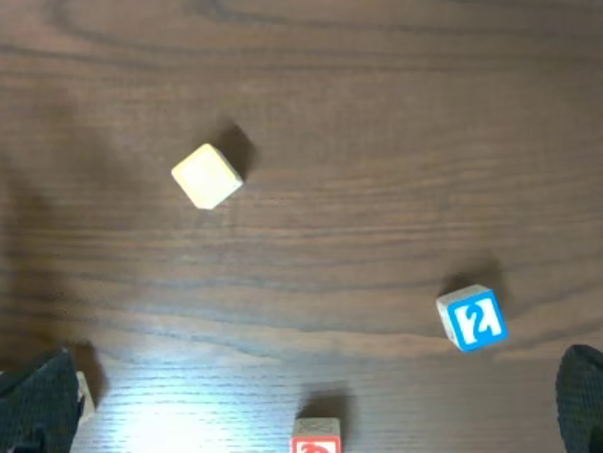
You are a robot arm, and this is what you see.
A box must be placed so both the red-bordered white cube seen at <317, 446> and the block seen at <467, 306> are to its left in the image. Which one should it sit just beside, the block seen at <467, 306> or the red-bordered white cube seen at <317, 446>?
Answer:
the block
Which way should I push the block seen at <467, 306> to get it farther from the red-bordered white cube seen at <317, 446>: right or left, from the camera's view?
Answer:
right
